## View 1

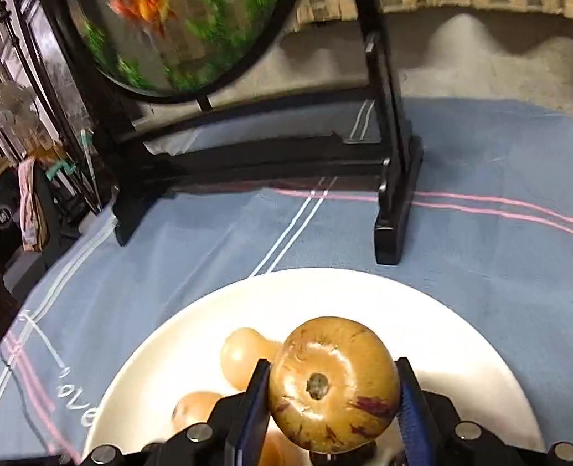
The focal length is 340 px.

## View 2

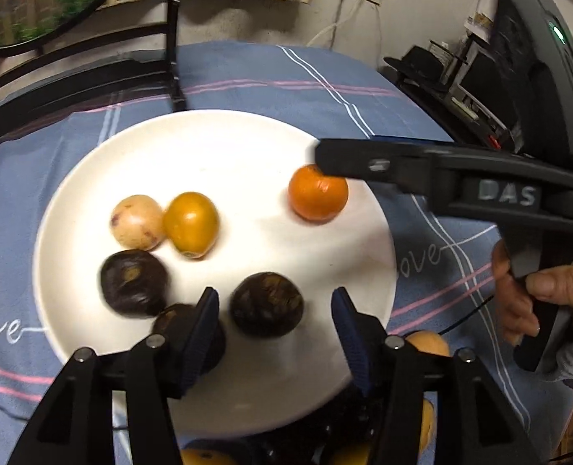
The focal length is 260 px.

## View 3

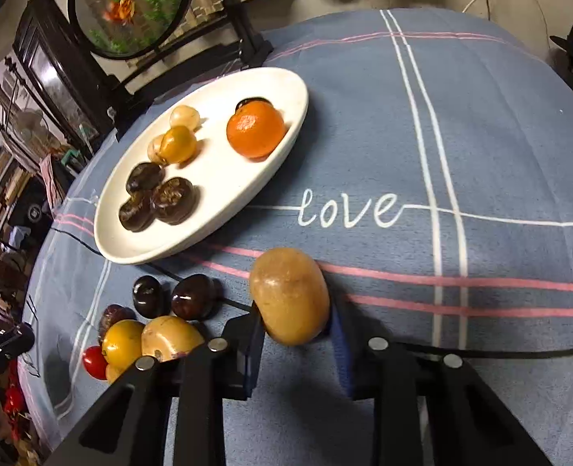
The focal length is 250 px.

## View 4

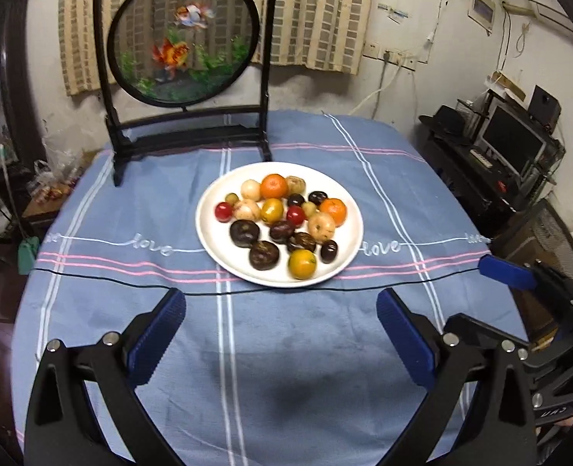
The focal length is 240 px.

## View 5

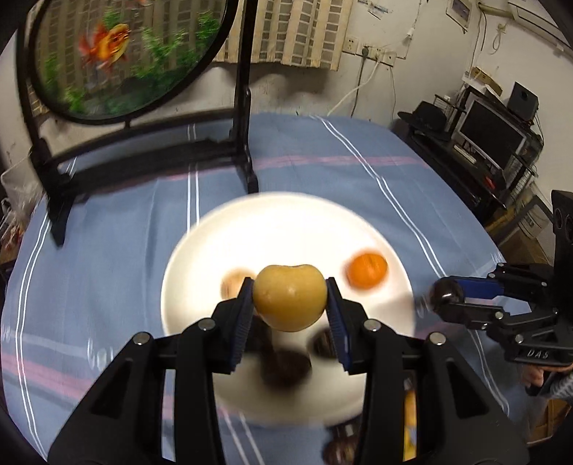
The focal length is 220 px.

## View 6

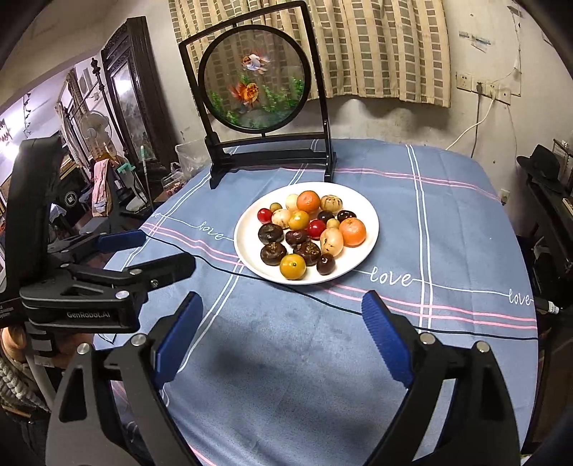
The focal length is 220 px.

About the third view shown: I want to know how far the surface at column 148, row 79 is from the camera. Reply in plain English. The range from the camera to the surface at column 148, row 79 is 1071 mm.
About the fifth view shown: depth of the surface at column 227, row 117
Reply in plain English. The distance from the camera to the surface at column 227, row 117 is 286 mm.
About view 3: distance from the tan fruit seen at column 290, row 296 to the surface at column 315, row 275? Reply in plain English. Straight-line distance, the tan fruit seen at column 290, row 296 to the surface at column 315, row 275: 15 mm.
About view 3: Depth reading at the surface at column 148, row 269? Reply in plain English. The camera sees the surface at column 148, row 269 at a depth of 192 mm.
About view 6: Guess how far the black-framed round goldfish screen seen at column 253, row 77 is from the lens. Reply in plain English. The estimated depth of the black-framed round goldfish screen seen at column 253, row 77 from the camera is 434 mm.
